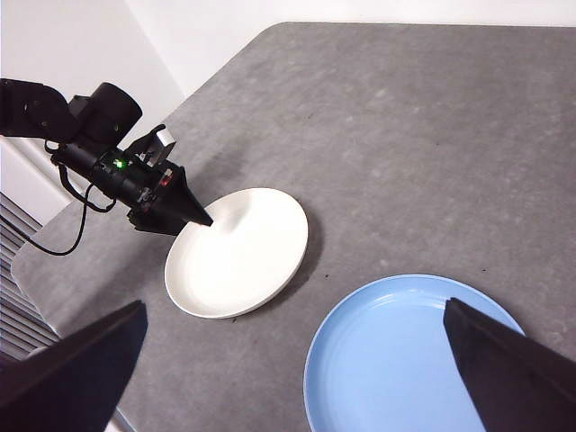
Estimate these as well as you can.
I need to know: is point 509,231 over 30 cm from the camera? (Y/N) Y
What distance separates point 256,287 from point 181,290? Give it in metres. 0.103
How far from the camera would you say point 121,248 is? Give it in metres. 0.638
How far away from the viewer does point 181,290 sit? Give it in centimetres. 52.1
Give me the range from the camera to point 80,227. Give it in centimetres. 71.0
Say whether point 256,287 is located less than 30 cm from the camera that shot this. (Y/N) N
